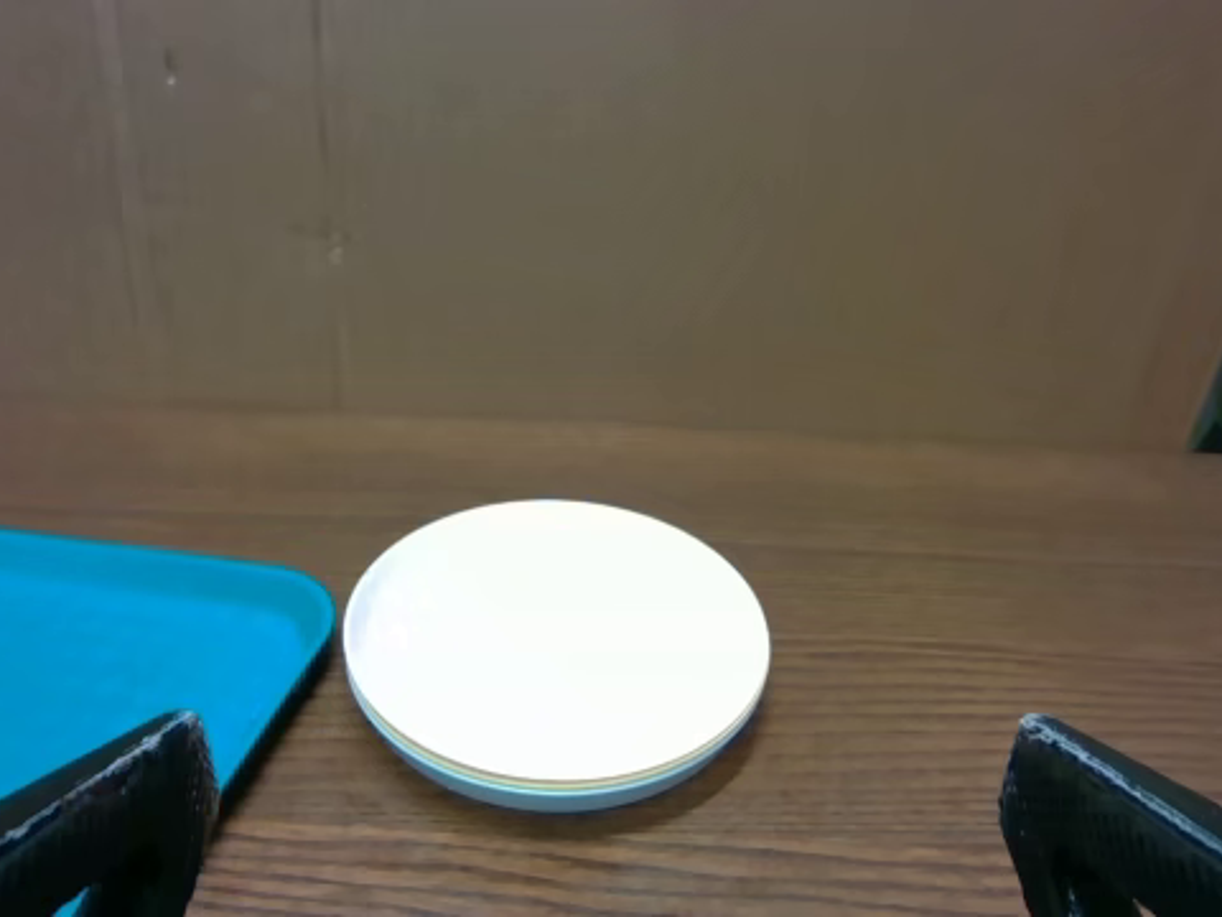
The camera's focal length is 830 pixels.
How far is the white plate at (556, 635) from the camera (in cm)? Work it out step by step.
Physical size ≈ 18.2 cm
Opposite edges: (344, 643), (767, 643)
Apparent size = 767 - 344 = 423 px
Depth = focal length · physical size / apparent size = 830 · 18.2 / 423 = 35.7 cm
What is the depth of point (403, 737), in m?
0.307
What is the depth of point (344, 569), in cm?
44.2
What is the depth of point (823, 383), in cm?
62.6
